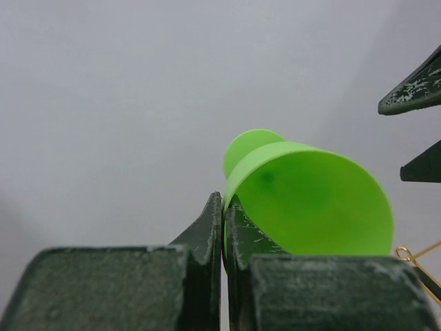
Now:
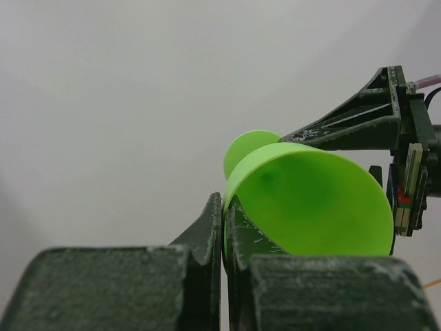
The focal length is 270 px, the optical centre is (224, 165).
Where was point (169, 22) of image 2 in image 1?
out of view
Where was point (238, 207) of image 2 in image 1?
on the gripper
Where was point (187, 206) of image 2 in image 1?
[189, 181]
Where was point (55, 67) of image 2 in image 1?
[25, 32]
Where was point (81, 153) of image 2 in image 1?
[69, 131]
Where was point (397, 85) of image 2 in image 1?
moved
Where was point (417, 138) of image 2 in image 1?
moved
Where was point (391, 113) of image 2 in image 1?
moved
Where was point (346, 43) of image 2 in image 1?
out of view
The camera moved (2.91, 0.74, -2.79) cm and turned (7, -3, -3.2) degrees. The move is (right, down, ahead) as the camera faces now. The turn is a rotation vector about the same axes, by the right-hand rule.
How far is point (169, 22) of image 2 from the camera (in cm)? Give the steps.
Same point in image 1: out of view, so can't triangulate
Estimated depth ≈ 51.7 cm
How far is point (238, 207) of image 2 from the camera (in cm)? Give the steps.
Same point in image 1: it moves with the camera, so can't triangulate
Estimated depth ≈ 12.1 cm
